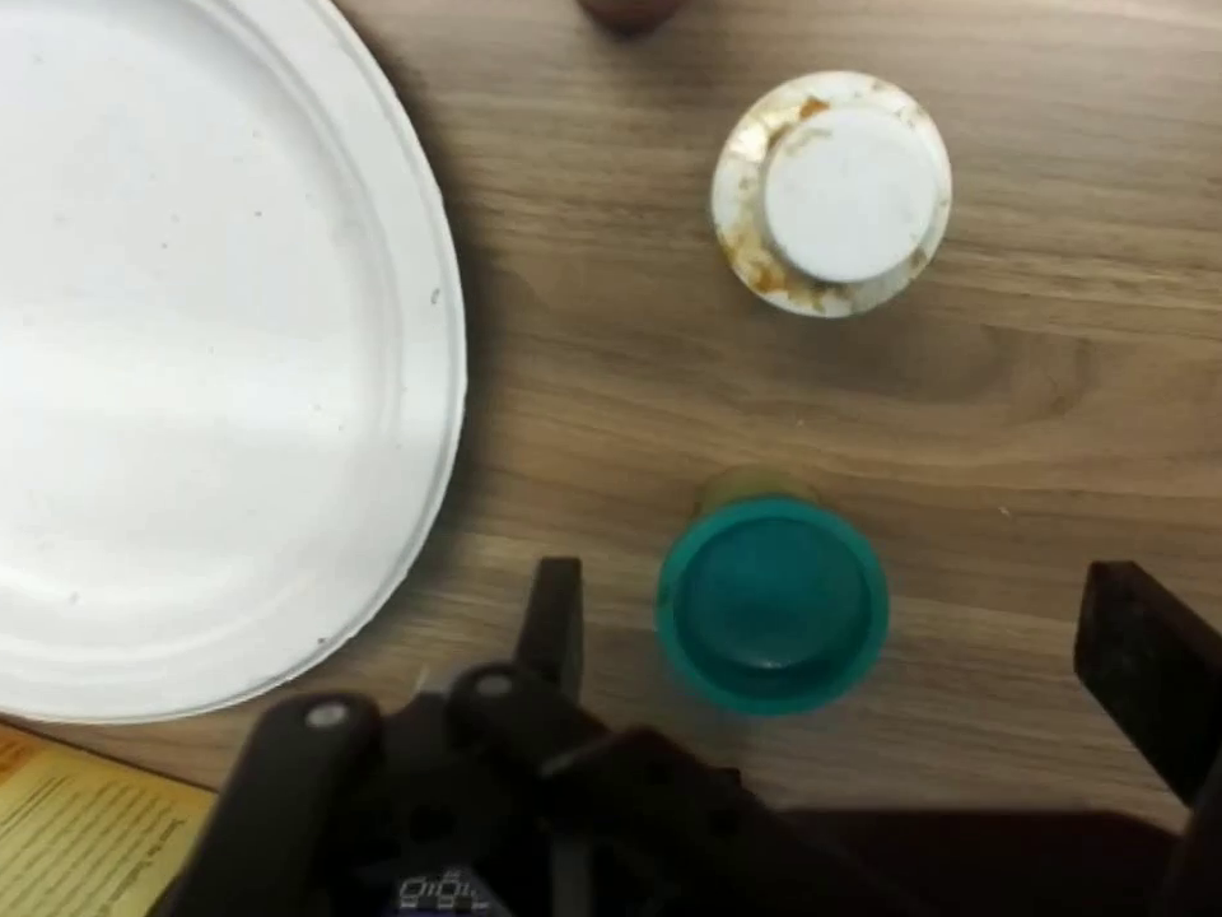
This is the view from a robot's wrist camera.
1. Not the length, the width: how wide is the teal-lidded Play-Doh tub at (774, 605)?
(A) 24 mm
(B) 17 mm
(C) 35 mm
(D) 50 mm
(D) 50 mm
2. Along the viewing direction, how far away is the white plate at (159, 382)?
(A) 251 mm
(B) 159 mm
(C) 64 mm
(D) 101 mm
(A) 251 mm
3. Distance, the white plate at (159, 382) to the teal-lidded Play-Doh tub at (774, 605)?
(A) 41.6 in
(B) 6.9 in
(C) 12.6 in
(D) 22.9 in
(B) 6.9 in
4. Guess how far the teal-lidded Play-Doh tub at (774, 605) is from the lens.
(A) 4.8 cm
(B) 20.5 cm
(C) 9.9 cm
(B) 20.5 cm
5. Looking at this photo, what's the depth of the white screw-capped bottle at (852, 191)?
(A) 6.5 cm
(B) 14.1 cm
(B) 14.1 cm
